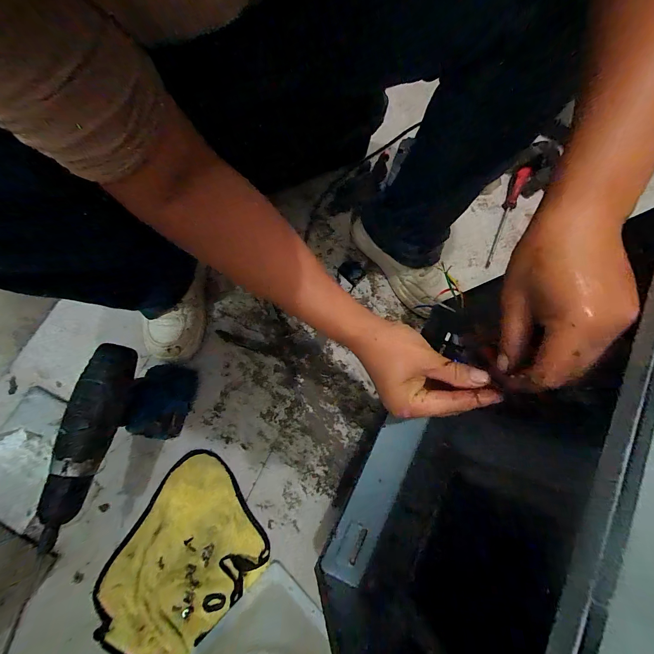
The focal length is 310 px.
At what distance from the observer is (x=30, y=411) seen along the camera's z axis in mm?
558

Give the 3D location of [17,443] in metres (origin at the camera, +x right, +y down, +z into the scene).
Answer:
(-0.565, 0.213, 0.559)

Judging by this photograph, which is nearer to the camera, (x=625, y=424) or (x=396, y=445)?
(x=625, y=424)

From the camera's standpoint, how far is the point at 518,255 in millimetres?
208

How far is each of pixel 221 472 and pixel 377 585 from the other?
0.957 feet

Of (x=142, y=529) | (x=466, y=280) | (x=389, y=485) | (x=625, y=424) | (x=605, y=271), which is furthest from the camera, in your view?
(x=466, y=280)

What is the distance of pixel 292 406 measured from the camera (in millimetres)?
557

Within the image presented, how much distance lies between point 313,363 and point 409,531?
29.5 centimetres

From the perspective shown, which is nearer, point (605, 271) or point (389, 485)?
point (605, 271)

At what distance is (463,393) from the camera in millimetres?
241

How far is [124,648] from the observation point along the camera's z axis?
0.459m

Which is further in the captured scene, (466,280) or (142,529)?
(466,280)

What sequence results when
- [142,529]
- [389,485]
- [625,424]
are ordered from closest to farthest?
[625,424], [389,485], [142,529]

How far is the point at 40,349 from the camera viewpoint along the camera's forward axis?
1.870ft

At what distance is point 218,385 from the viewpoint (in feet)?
1.819

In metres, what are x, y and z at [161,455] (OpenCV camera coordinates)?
(-0.285, 0.220, 0.525)

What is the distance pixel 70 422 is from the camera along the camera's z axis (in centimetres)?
34.2

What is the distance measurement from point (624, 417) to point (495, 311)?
16.1 cm

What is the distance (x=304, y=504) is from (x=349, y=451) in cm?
11.5

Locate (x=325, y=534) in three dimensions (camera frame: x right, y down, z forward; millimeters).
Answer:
(-3, 346, 509)

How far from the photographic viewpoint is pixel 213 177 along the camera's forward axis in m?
0.250

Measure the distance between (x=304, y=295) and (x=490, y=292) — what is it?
0.185m

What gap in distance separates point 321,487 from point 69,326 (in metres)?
0.577
